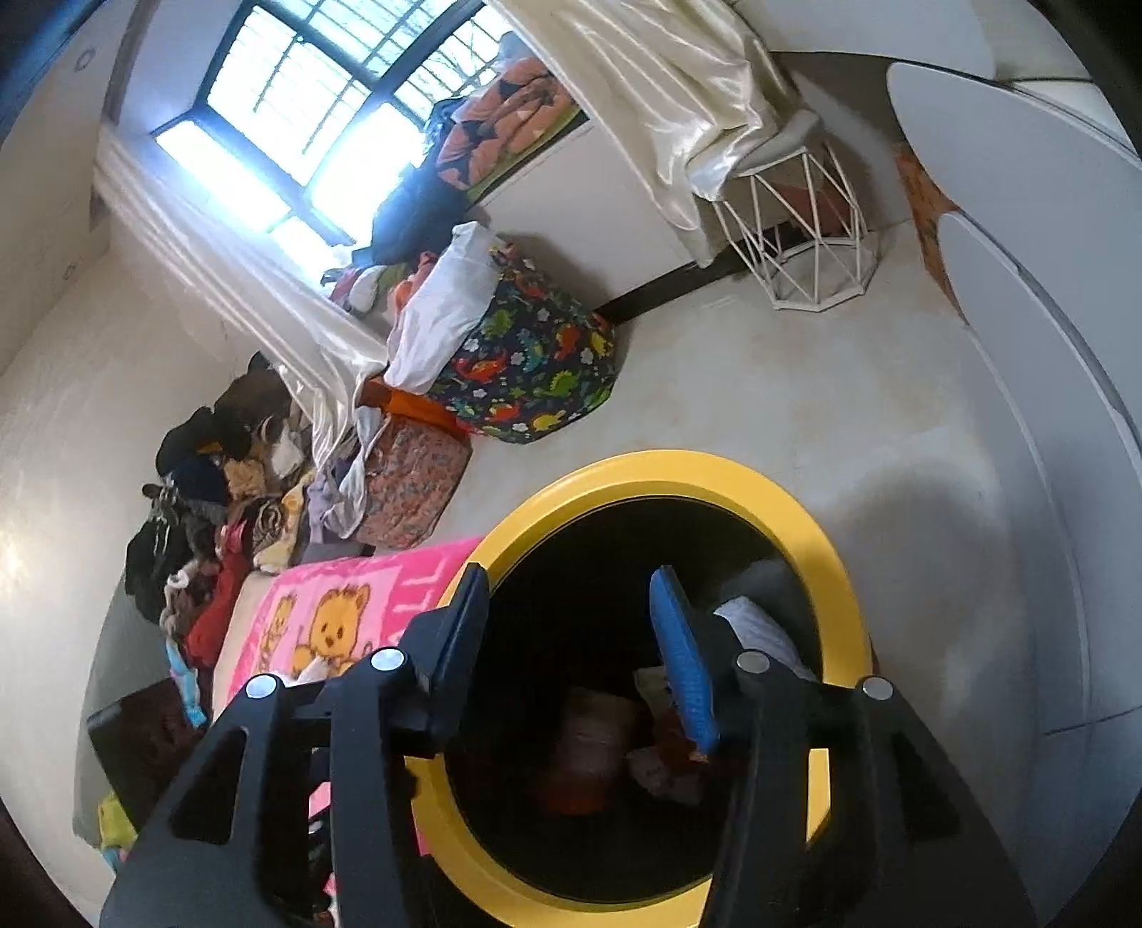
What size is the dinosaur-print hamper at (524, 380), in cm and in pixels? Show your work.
Physical size ≈ 50.2 cm
Edges: (498, 438), (565, 292)
Size in pixels = √((565 − 498)² + (438 − 292)²) = 161 px
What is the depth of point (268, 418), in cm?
156.5
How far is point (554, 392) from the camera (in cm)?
122.1
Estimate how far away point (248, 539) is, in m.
1.49
